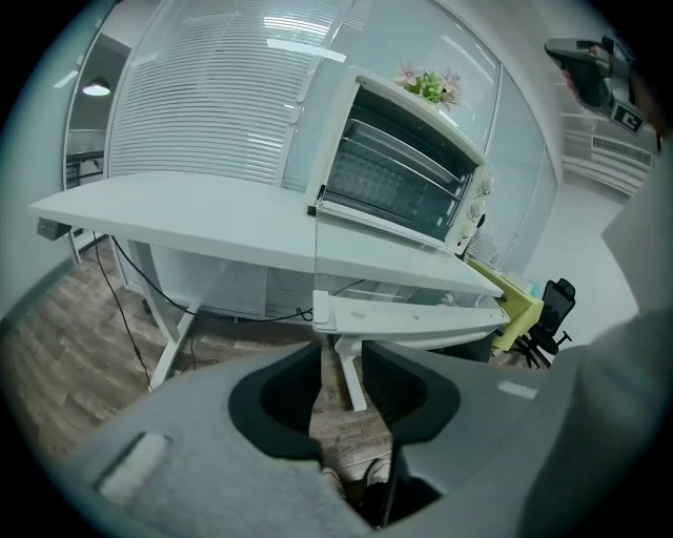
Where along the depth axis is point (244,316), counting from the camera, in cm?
85.9
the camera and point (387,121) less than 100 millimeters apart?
no
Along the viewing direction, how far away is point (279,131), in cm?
50.5
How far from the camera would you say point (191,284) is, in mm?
678
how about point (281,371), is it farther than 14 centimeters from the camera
no
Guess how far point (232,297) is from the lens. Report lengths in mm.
779
